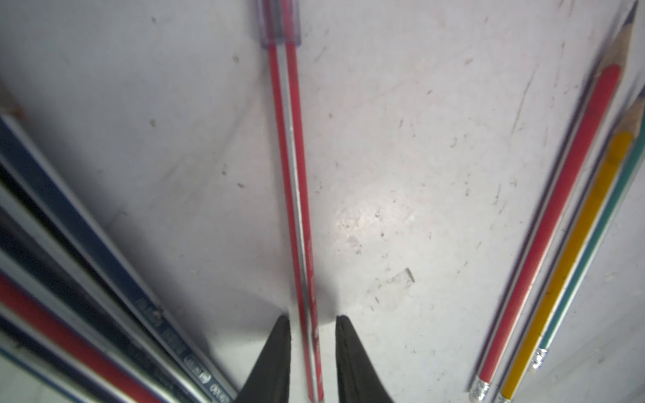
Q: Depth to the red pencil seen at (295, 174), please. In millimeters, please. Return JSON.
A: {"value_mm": 75}
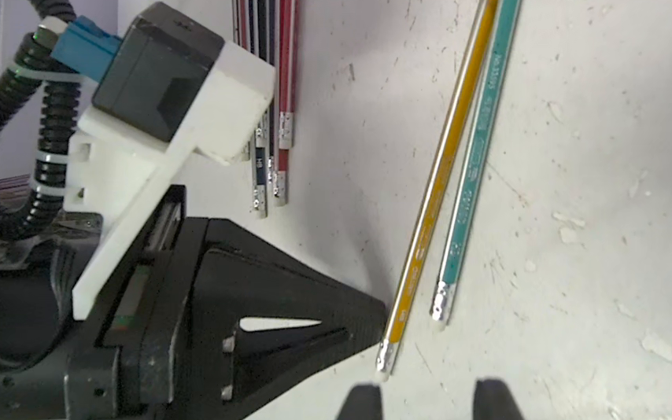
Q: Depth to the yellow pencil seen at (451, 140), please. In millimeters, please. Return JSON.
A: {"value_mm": 194}
